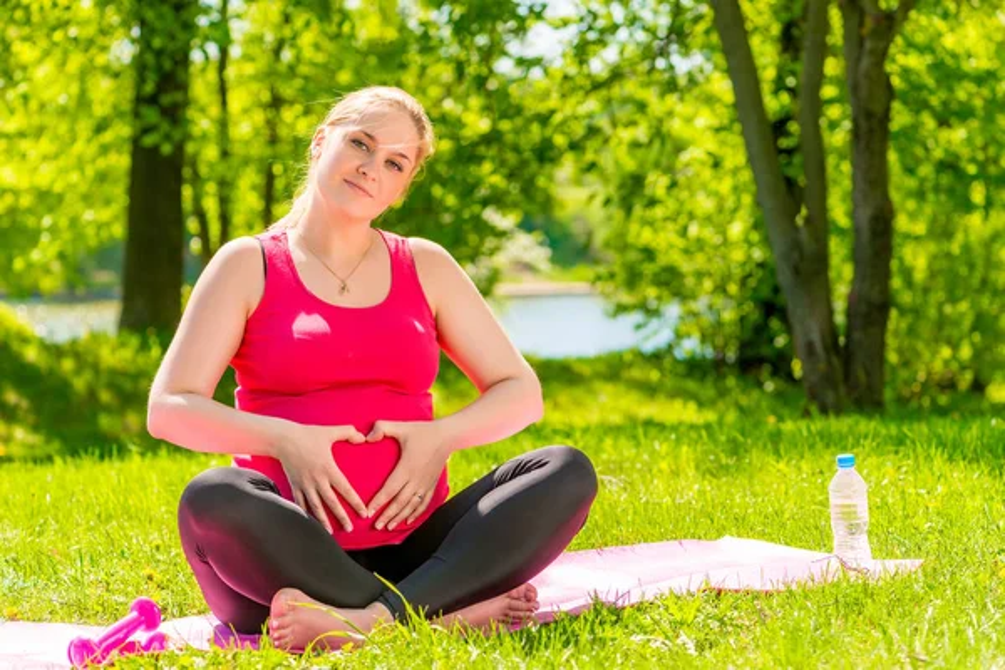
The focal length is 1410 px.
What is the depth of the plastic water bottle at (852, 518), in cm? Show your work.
Edge pixels: (845, 453), (852, 569)
Real span: about 38.5 cm
Apparent span = sqrt((852 - 845)^2 + (569 - 453)^2) = 116 px
Distance = focal length * real span / apparent span = 1410 * 38.5 / 116 = 468.0 cm
